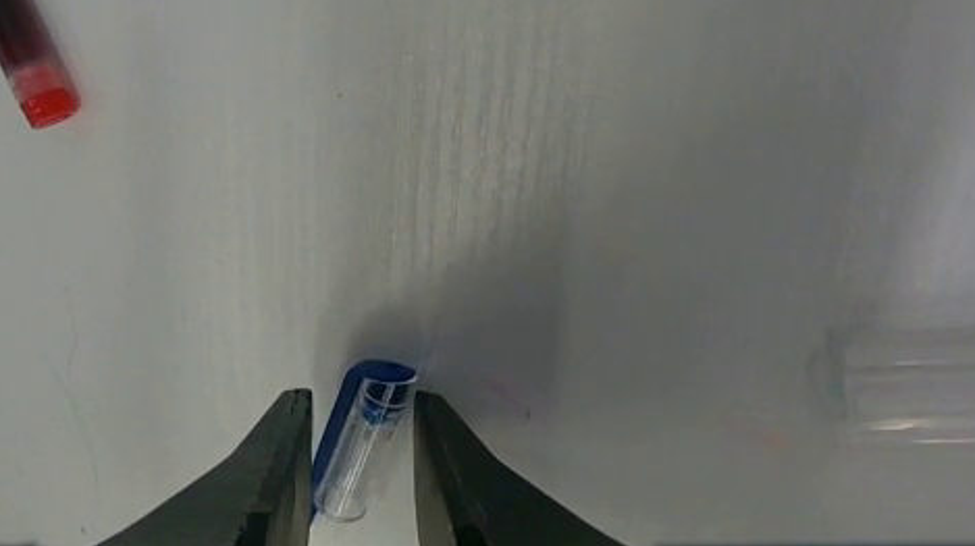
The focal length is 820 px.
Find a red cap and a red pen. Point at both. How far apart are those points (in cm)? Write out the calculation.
Red cap: at (42, 90), depth: about 15.8 cm
Red pen: at (1, 3), depth: about 15.5 cm
Offset across the image: about 1.8 cm
Depth offset = 15.8 - 15.5 = 0.3 cm
Total distance = sqrt(offset across the image^2 + depth offset^2) = sqrt(1.8^2 + 0.3^2) = 1.8 cm
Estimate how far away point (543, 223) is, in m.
0.13
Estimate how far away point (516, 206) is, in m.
0.13
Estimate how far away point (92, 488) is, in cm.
20.4
